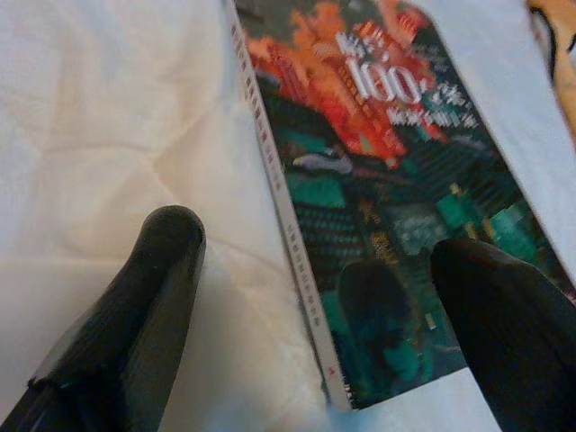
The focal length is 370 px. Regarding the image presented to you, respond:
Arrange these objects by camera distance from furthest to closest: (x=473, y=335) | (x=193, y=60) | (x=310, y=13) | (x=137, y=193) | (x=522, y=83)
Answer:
(x=522, y=83) → (x=310, y=13) → (x=193, y=60) → (x=137, y=193) → (x=473, y=335)

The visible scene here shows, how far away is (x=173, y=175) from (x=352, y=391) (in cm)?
9.0

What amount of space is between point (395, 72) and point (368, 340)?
0.14 meters

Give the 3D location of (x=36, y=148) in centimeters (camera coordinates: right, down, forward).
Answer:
(-7.6, -2.0, 10.9)

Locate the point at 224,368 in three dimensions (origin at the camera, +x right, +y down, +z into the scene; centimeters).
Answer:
(-1.9, 4.4, 10.7)

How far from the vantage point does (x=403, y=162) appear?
6.58 inches

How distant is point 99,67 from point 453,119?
6.70 inches

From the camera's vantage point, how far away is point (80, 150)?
114 millimetres

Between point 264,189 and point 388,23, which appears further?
point 388,23

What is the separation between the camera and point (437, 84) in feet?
0.67

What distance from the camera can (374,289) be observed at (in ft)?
0.43

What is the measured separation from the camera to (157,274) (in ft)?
0.23

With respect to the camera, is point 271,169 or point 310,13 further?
point 310,13

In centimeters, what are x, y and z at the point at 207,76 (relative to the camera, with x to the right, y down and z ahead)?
(-3.3, -5.6, 14.5)

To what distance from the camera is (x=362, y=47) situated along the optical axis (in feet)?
0.63

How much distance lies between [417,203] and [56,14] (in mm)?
156

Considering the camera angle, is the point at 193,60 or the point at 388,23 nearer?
the point at 193,60

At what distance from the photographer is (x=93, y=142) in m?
0.12

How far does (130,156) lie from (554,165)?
0.867 ft

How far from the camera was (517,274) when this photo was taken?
7.2cm

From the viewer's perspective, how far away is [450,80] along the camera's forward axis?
0.695 feet

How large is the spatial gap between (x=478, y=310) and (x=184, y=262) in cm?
6.4

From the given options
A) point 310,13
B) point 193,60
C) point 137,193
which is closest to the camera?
point 137,193
